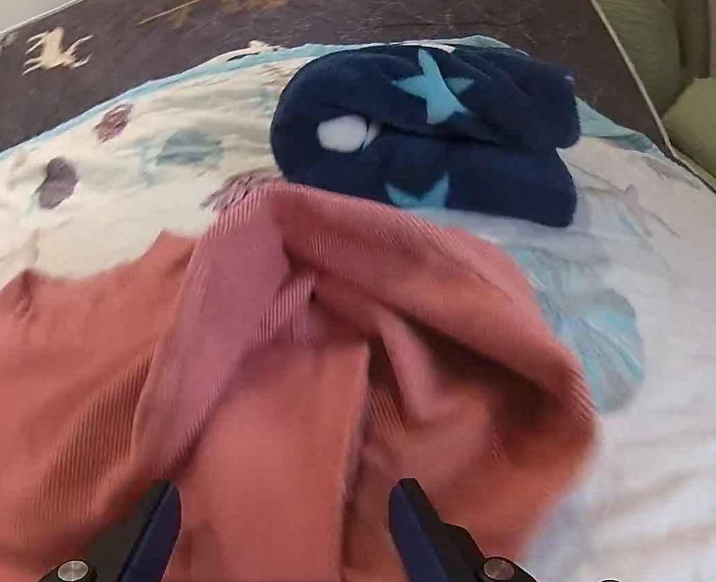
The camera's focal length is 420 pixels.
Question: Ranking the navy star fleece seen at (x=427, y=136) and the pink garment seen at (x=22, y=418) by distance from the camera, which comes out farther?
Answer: the navy star fleece

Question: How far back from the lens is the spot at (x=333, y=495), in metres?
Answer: around 0.108 m

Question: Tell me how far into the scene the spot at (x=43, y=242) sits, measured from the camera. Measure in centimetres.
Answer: around 32.2 cm

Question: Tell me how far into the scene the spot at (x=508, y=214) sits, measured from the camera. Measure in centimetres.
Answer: around 24.8 cm

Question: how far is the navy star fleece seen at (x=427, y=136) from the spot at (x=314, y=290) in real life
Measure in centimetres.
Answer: around 14.2 cm

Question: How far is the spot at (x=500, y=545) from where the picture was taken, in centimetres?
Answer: around 9.7 cm

